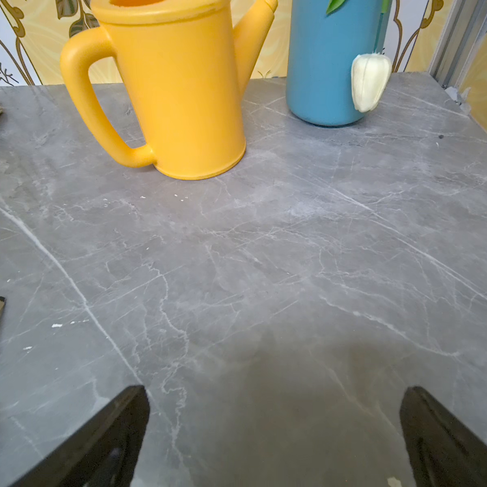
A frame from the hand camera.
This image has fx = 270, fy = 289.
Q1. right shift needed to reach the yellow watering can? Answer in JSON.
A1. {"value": false}

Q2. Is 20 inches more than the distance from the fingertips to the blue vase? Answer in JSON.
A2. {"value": true}

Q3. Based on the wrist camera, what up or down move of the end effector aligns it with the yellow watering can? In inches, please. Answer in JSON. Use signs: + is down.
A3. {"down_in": -4.3}

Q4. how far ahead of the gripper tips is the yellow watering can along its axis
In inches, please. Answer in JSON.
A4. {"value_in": 6.3}

